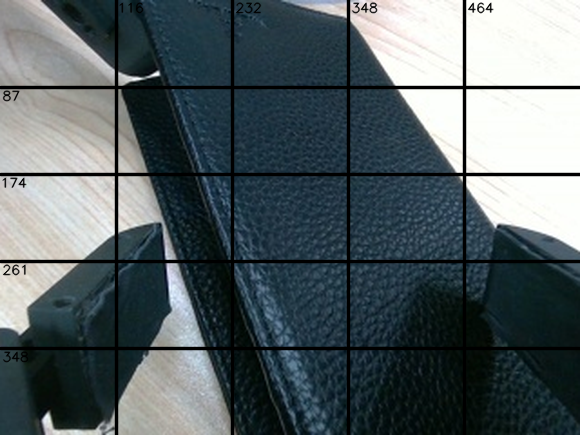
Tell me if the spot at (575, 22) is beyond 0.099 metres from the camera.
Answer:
Yep
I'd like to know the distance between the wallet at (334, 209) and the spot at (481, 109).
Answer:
A string stretched from the wallet at (334, 209) to the spot at (481, 109) would measure 0.115 metres.
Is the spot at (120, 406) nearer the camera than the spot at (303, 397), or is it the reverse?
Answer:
The spot at (120, 406) and the spot at (303, 397) differ in depth, and the closer of them is the spot at (303, 397).
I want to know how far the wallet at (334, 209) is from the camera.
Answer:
The range from the camera to the wallet at (334, 209) is 0.092 metres.
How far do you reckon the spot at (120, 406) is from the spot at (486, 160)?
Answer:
The distance from the spot at (120, 406) to the spot at (486, 160) is 0.153 metres.
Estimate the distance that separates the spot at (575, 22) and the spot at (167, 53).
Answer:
The real-world distance between the spot at (575, 22) and the spot at (167, 53) is approximately 0.219 metres.
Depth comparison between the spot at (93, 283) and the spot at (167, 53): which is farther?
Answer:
Looking at the spot at (93, 283) and the spot at (167, 53), the one further back is the spot at (167, 53).
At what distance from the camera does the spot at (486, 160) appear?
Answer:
The spot at (486, 160) lies at roughly 0.157 metres from the camera.
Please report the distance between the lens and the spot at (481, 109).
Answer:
From where the picture was taken, the spot at (481, 109) is about 0.170 metres away.
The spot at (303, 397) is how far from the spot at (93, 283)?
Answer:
Measured point to point, the spot at (93, 283) and the spot at (303, 397) are 0.041 metres apart.
